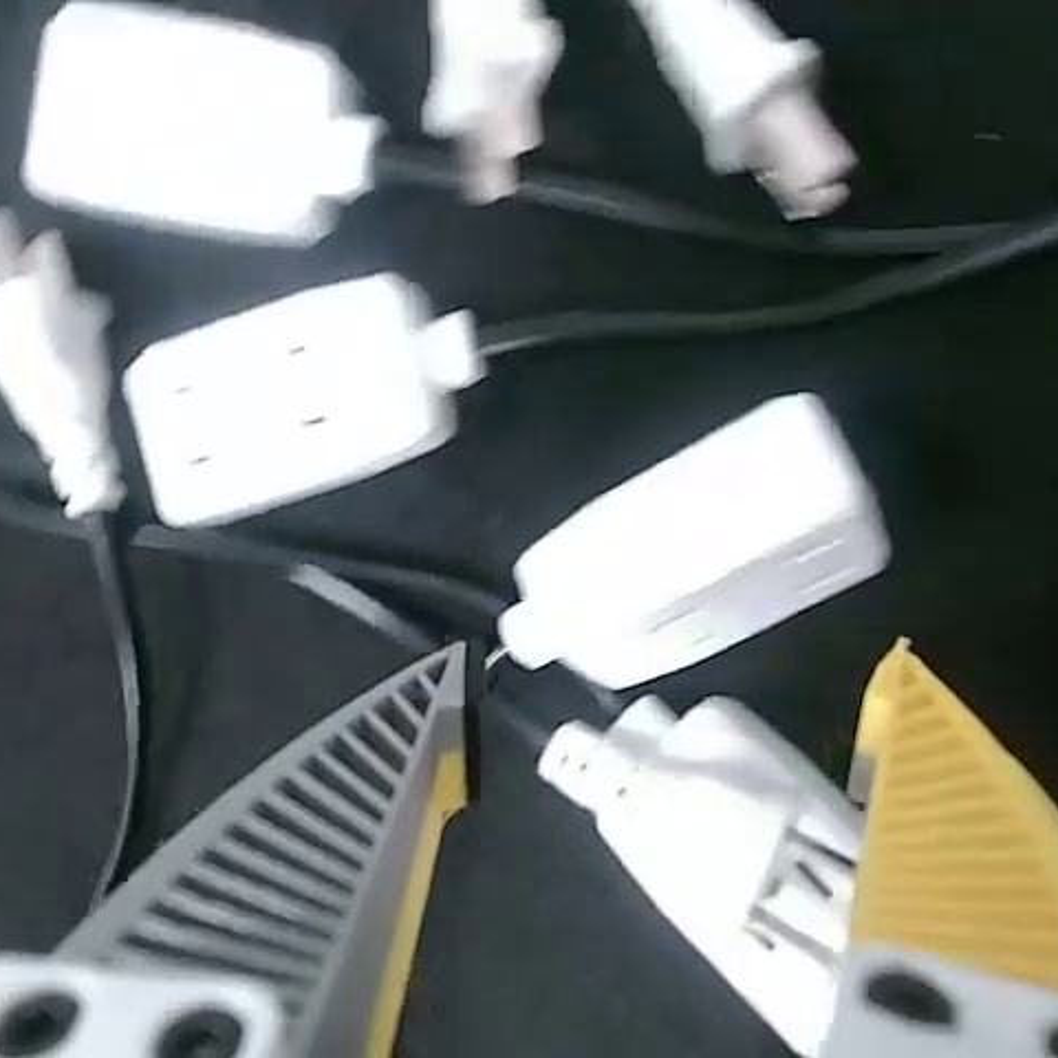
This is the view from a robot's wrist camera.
(1) Suppose this photo were printed on window glass so it reads correctly from indoors. Seen from indoors, is the white rectangular socket block at x=294, y=397 to the left or right of the plug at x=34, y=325?
Solution: Right
(2) Of the right or left border of the picture, which does the plug sit nearer to?
Solution: Left
(3) If the wrist turned the camera away from the white rectangular socket block at x=294, y=397, would it be turning right or left?
Solution: Right
